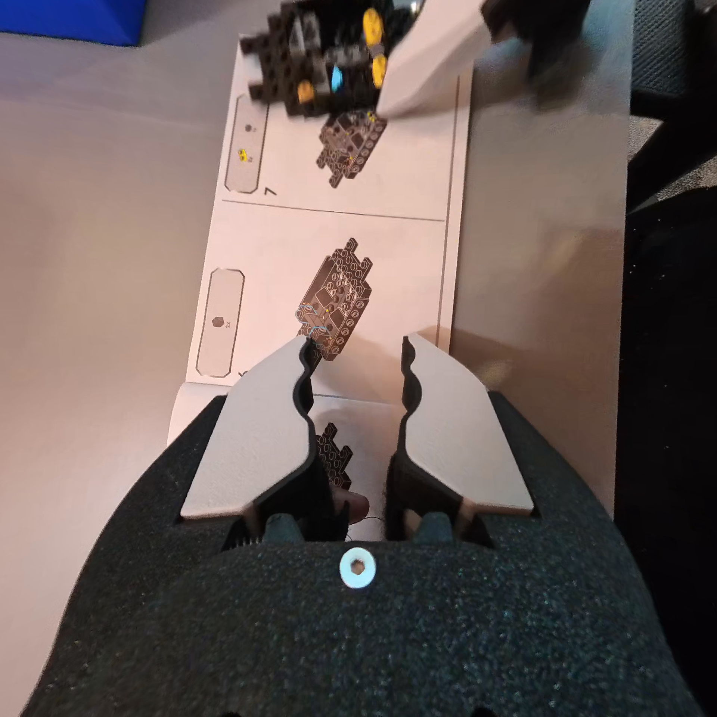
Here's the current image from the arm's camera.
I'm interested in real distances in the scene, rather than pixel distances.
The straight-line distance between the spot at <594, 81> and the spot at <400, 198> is 12.6 cm.
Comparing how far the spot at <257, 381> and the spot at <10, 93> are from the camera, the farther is the spot at <10, 93>.
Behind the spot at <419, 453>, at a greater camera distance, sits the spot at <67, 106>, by 9.1 cm.
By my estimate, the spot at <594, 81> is 16.4 cm from the camera.
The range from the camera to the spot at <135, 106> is 16.5 cm.
